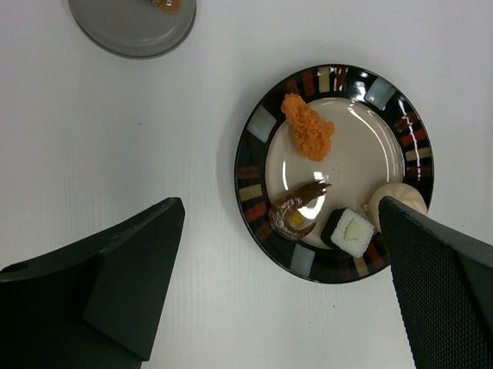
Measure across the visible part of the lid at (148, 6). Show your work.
Physical size: about 10.5 cm
Edge pixels: (69, 6), (195, 6)
Size in the image = 195 - 69 = 126 px
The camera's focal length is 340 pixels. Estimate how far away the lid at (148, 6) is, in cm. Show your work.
Depth = focal length * physical size / size in the image = 340 * 10.5 / 126 = 28.3 cm
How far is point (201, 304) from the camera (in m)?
0.327
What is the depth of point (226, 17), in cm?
33.6
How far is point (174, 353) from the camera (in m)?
0.320
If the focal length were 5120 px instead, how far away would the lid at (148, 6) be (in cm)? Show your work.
Depth = focal length * physical size / size in the image = 5120 * 10.5 / 126 = 426.7 cm
